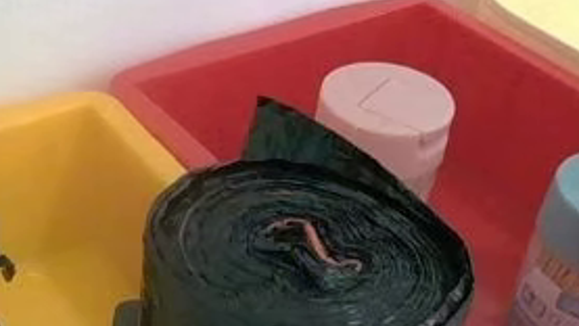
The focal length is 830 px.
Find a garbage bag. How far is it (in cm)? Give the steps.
Position in the image: (304, 291)
Opposite edges: (143, 297), (462, 317)
Apparent size = √((462 - 143)² + (317 - 297)²) = 320 px
Real size ≈ 4.7 cm
Distance = focal length · real size / apparent size = 830 · 4.7 / 320 = 12.2 cm
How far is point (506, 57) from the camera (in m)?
0.378
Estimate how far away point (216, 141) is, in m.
0.373
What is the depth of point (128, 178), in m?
0.317
